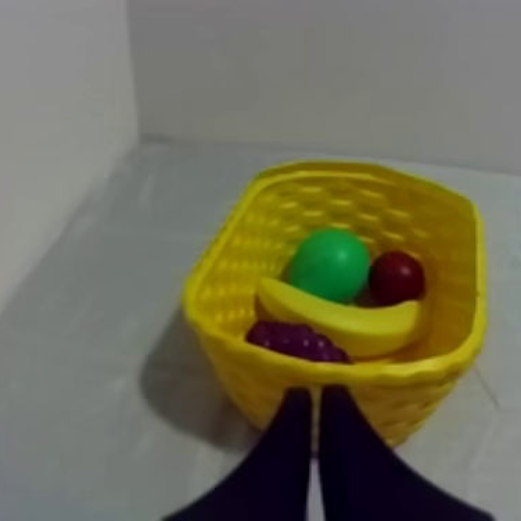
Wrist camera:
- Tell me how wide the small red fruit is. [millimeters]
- 48 millimetres
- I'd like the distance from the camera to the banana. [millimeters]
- 411 millimetres
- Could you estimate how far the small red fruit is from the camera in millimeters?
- 451 millimetres
